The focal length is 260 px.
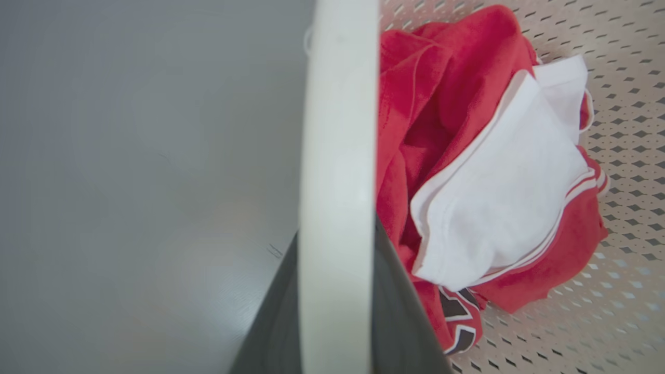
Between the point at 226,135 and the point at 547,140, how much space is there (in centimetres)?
21.7

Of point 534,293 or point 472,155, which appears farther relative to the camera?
point 534,293

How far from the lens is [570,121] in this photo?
0.17 metres

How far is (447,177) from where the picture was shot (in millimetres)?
111

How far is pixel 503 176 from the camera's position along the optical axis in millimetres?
124

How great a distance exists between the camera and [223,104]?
0.21 meters

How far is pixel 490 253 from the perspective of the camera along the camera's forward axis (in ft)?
0.42

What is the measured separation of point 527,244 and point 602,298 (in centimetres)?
10.1

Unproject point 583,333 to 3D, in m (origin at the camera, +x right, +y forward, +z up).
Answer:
(0.161, 0.151, -0.099)

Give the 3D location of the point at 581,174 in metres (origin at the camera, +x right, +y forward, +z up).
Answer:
(0.154, 0.150, 0.003)

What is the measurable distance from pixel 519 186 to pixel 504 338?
0.10 metres

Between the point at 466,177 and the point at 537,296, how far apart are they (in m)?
0.12

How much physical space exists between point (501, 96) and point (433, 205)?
57 mm

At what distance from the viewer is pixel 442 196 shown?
0.11 m

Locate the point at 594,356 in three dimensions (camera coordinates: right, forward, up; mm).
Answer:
(155, 137, -105)

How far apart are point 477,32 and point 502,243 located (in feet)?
0.34

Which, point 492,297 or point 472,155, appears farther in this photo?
point 492,297

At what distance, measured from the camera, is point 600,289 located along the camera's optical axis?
0.17 m

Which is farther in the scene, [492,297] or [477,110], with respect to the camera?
[492,297]

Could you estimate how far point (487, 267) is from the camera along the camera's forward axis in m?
0.13

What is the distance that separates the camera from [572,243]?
157 mm
